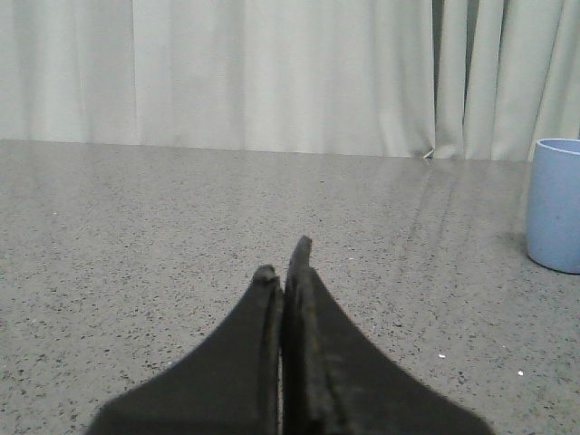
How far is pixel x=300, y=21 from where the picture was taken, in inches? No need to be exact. 28 in
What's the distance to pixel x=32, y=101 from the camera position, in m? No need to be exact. 0.74 m
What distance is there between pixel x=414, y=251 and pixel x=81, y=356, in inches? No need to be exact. 11 in
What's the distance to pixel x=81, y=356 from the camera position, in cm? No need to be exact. 25 cm
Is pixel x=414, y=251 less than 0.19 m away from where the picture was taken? no
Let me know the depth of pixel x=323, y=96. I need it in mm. 766 mm
